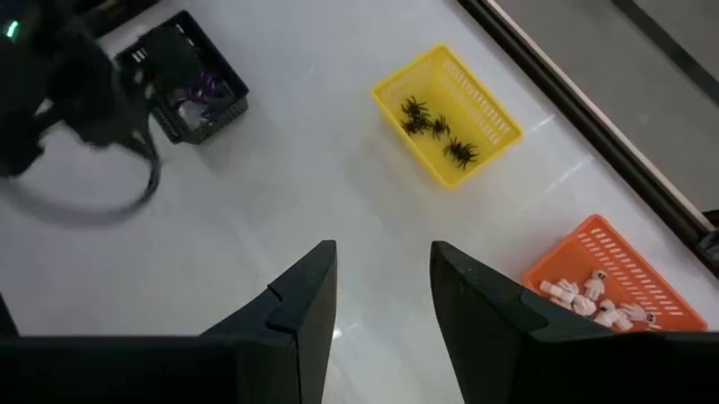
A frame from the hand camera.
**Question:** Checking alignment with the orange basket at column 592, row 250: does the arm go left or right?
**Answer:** right

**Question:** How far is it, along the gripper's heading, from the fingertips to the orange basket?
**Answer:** 28.1 centimetres

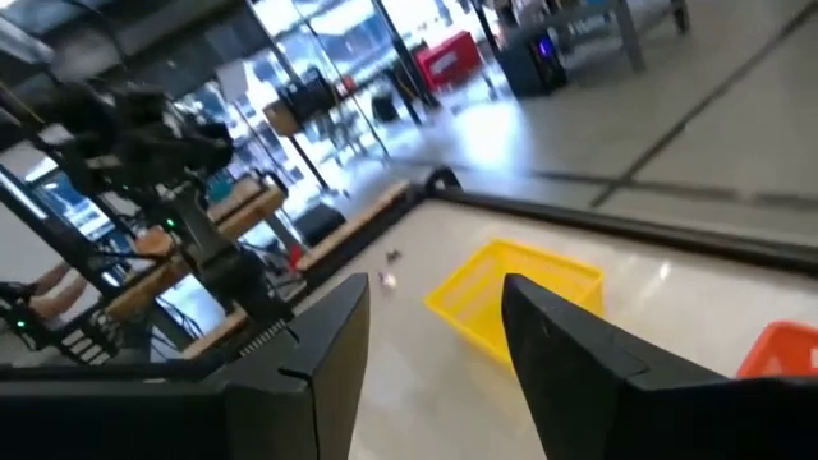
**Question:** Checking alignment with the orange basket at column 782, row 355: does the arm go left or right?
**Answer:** right

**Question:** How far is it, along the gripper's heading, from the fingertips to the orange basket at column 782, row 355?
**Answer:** 10.0 centimetres

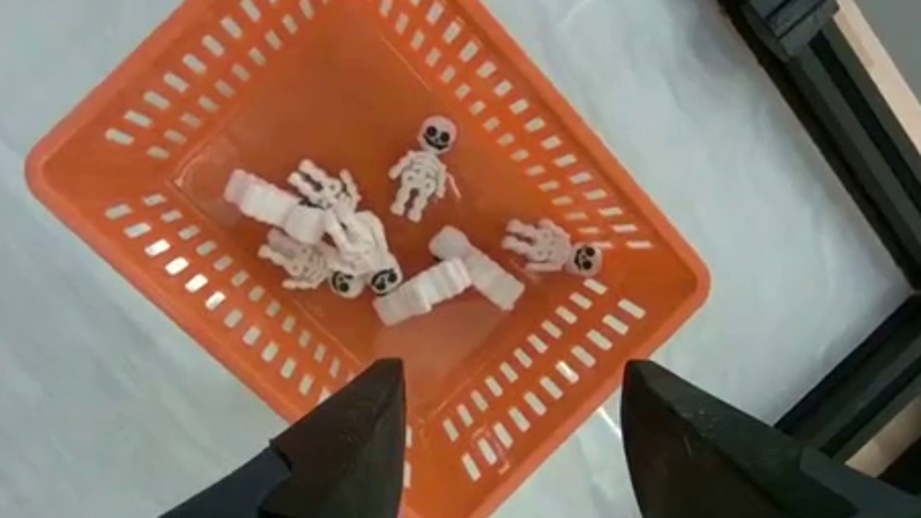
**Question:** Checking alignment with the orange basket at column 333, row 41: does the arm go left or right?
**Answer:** left

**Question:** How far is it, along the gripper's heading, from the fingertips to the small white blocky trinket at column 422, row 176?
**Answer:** 12.0 centimetres

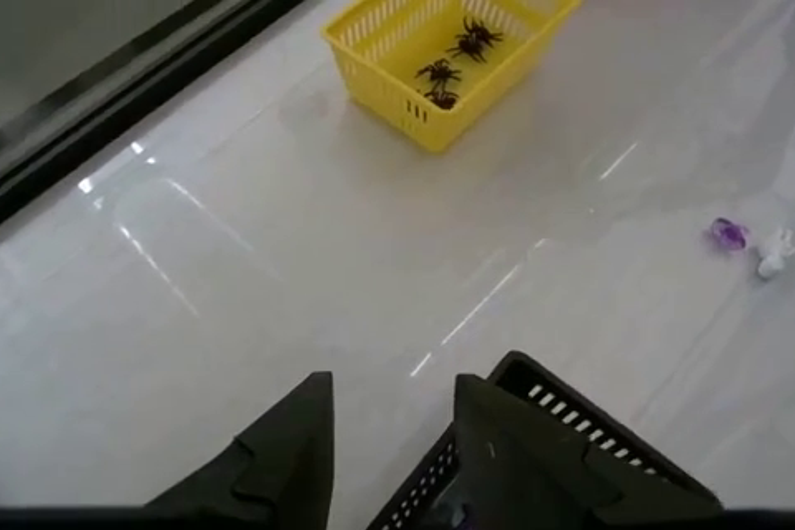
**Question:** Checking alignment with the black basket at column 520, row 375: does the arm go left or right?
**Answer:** right

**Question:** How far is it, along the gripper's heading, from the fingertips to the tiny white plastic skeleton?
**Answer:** 22.7 centimetres

